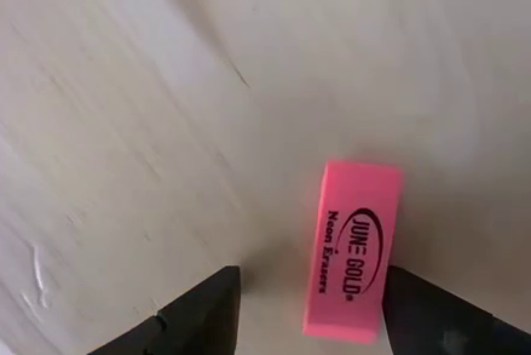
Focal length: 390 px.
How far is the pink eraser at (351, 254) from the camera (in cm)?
10.1
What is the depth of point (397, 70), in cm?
9.9
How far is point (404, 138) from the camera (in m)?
0.10
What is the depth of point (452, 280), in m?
0.11
